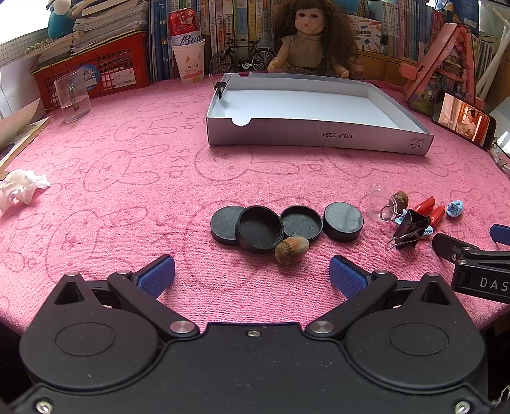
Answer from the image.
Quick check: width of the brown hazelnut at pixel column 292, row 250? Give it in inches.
Something like 0.7 inches.
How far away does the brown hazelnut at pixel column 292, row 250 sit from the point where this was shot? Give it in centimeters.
14.7 centimeters or so.
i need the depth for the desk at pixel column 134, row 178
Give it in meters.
Close to 0.225 meters.
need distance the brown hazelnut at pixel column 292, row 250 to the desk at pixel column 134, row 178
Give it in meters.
The distance is about 0.176 meters.
